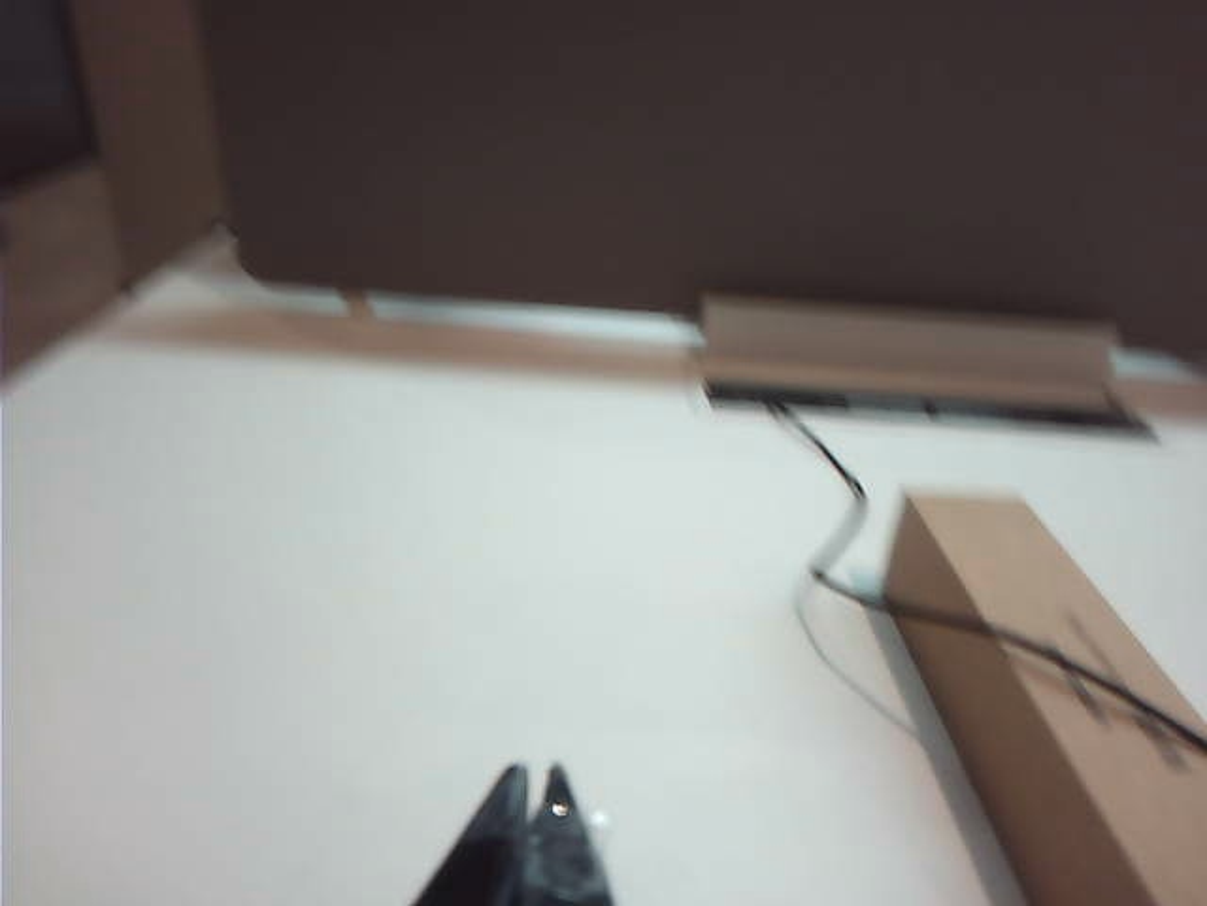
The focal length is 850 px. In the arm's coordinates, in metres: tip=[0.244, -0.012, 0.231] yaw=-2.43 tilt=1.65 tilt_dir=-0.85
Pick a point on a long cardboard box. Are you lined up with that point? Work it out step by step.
Long cardboard box: pixel (1057, 701)
Going straight down, the gripper lands: below the picture
Error right in the picture ~ 0.186 m
Error up in the picture ~ 0.195 m
Picture right, in the arm's axes = (cos(yaw), sin(yaw)) = (cos(-2.43), sin(-2.43)) = (-0.757, -0.653)
Picture up, in the arm's axes = (-sin(yaw), cos(yaw)) = (0.653, -0.757)
Move = error right * picture right + error up * picture up = 0.186 * (-0.757, -0.653) + 0.195 * (0.653, -0.757) = (-0.013, -0.269) m
Target = tip + move = (0.244, -0.012) + (-0.013, -0.269) = (0.231, -0.281) m
Length of the move = sqrt((-0.013)**2 + (-0.269)**2) = 0.269 m
Lined up (within 0.02 m)? 0.269 >= 0.02, so no
